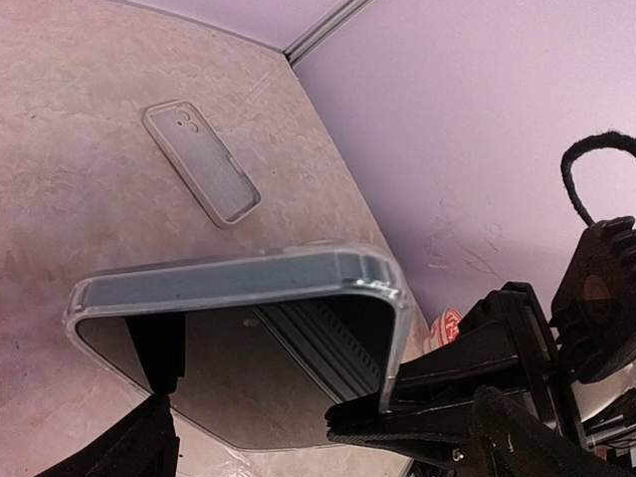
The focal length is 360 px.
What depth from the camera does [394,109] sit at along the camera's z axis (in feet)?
2.099

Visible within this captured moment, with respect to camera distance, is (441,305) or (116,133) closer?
(116,133)

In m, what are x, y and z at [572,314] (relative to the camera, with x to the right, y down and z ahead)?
(0.078, 0.023, 0.088)

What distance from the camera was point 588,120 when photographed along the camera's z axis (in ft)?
1.473

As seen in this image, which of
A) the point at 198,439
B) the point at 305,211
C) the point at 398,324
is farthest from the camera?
the point at 305,211

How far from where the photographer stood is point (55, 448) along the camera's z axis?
146 millimetres

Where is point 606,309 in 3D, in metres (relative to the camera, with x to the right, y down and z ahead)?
(0.075, 0.019, 0.070)

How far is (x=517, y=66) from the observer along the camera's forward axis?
1.637 ft

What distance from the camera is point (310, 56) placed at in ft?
2.370

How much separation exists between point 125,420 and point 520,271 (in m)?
0.629

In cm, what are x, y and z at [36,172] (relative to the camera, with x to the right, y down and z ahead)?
(-21.7, -5.1, 21.1)

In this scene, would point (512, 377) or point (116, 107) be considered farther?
point (116, 107)

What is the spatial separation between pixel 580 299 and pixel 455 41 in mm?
628

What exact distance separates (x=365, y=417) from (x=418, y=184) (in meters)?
0.573

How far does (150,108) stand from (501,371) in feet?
1.196

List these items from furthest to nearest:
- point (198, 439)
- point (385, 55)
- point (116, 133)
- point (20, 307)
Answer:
point (385, 55), point (116, 133), point (198, 439), point (20, 307)

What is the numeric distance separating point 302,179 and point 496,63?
15.91 inches

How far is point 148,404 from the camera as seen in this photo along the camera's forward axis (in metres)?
0.083

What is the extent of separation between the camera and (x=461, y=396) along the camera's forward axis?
12.1 cm

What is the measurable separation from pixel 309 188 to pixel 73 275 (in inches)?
13.64

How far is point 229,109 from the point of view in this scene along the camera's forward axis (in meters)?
0.436

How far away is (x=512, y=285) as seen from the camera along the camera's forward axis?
0.505 feet
